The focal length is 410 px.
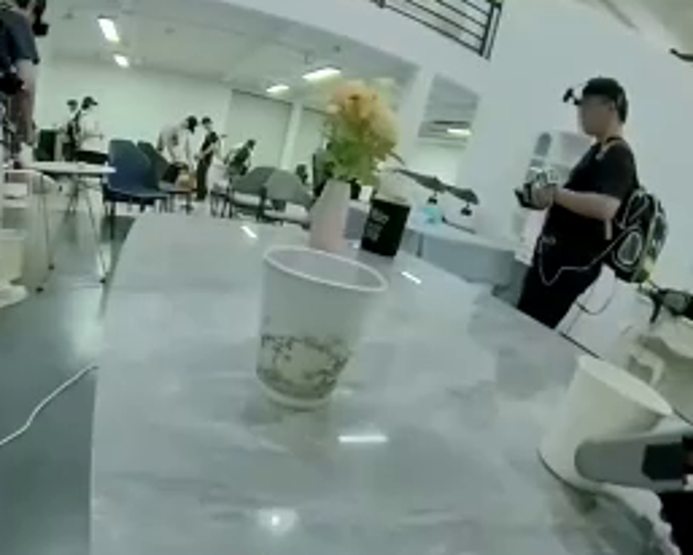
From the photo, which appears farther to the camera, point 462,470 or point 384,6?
point 384,6

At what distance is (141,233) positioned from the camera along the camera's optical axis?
573mm

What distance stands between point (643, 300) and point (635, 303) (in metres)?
0.089

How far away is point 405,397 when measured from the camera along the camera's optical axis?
0.995ft

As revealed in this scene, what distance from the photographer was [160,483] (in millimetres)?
154

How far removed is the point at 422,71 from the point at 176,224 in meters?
5.030

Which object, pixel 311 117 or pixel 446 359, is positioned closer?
pixel 446 359

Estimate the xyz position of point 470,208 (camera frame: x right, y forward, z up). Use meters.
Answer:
(1.430, 4.817, 0.812)

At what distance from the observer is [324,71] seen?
5.351 m

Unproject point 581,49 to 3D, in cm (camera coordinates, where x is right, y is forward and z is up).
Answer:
(239.9, 387.5, 236.9)

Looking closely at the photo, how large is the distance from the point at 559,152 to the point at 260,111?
364.8 cm

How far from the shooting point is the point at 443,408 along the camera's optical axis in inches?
11.98

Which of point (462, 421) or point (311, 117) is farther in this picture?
point (311, 117)

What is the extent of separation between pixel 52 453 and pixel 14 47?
5.206 ft

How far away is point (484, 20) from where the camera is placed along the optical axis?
17.161ft

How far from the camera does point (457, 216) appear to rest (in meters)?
4.669

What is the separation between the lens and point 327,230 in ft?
2.287

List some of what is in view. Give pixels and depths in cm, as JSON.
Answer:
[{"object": "patterned cup", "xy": [316, 327], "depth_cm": 22.9}]
